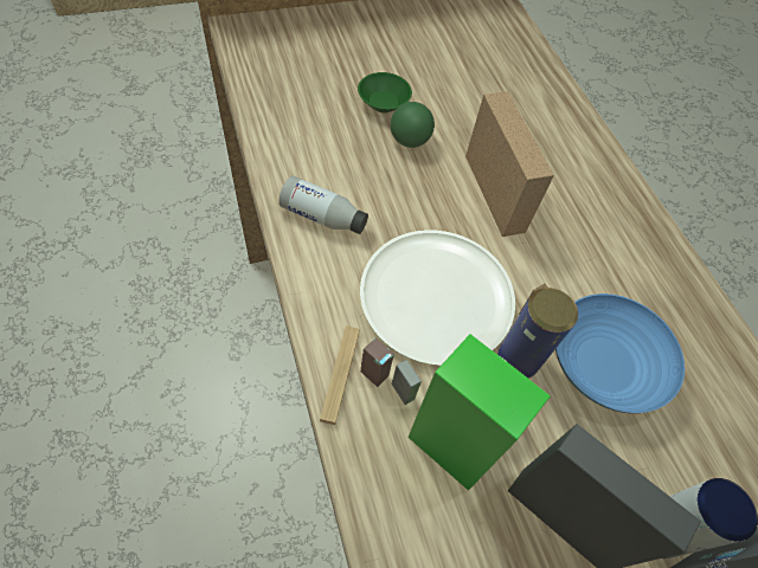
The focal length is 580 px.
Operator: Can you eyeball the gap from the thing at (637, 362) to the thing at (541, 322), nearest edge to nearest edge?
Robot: 7 mm.
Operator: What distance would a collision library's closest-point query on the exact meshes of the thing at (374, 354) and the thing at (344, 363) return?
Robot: 13 mm.
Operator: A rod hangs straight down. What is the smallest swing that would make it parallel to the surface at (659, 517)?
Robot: 90 degrees.
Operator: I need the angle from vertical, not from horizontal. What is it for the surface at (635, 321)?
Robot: 43 degrees.
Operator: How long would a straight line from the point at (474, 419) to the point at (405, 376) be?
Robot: 141 mm.
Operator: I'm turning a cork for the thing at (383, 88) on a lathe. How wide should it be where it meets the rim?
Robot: 79 mm.
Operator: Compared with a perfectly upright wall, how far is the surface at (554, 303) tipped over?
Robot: 90 degrees.
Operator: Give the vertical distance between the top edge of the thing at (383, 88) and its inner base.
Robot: 21 mm.
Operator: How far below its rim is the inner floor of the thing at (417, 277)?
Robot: 12 mm.
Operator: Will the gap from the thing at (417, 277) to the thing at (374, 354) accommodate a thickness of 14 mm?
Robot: Yes.
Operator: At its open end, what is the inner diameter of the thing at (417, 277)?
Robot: 190 mm.
